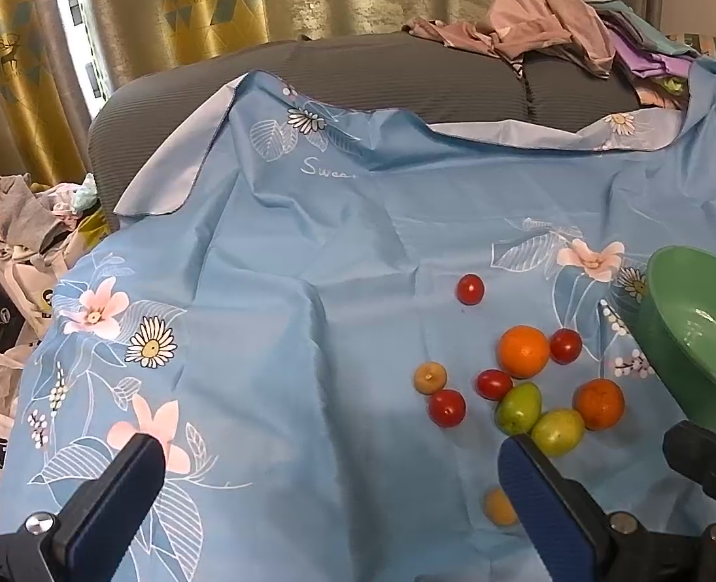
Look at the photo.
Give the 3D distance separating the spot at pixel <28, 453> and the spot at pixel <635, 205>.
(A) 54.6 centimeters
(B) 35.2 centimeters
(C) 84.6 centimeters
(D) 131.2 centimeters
(C)
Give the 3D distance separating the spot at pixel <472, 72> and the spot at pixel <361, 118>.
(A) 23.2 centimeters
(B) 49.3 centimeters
(A)
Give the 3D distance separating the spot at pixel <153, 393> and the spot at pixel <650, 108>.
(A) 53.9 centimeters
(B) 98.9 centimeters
(B)
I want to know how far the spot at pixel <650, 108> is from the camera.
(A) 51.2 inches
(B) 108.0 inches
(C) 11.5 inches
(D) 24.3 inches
(D)
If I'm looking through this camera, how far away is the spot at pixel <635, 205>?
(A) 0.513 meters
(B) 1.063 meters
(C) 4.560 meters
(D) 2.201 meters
(A)
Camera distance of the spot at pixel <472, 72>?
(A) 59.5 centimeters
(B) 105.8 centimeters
(A)
